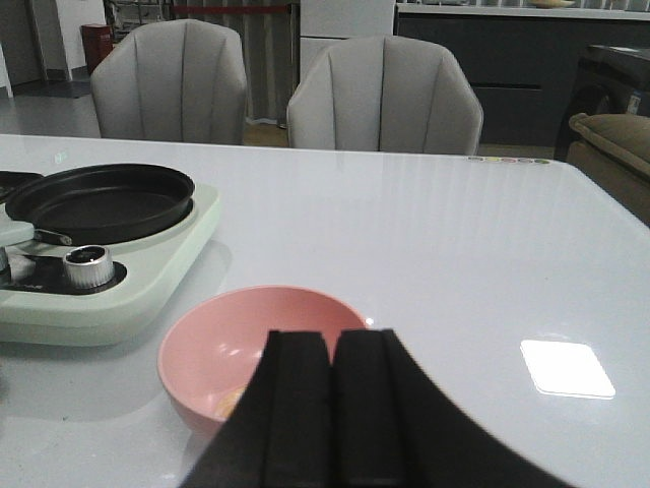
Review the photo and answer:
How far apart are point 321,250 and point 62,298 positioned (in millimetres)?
278

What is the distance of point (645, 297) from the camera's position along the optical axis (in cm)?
49.2

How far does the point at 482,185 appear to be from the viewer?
77.1 centimetres

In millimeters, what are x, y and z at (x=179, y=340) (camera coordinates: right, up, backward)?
(-94, -71, -329)

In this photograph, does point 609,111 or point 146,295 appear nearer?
point 146,295

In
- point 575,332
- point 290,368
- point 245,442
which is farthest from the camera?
point 575,332

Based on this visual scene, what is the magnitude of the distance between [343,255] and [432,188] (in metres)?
0.260

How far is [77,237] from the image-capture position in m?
0.421

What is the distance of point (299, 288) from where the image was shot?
1.233 feet

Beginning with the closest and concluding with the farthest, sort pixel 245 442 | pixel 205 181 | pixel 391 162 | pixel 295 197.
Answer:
pixel 245 442 → pixel 295 197 → pixel 205 181 → pixel 391 162

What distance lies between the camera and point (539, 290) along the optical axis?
0.499 metres

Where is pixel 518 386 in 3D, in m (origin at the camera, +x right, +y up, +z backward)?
(0.146, -0.115, -0.375)

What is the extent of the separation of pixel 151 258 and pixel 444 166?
0.574 metres

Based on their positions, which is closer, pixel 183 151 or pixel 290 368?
pixel 290 368

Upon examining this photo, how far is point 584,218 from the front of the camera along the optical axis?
0.664 metres

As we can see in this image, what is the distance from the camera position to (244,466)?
70mm

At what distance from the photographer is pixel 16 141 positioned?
2.948ft

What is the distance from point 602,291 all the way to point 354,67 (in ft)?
3.208

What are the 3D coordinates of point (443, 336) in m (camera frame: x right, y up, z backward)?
(0.103, -0.089, -0.428)

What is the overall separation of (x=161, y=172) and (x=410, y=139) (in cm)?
89.7

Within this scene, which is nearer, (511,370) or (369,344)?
(369,344)

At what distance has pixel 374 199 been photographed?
0.704 m

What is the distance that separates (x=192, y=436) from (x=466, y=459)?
0.964ft
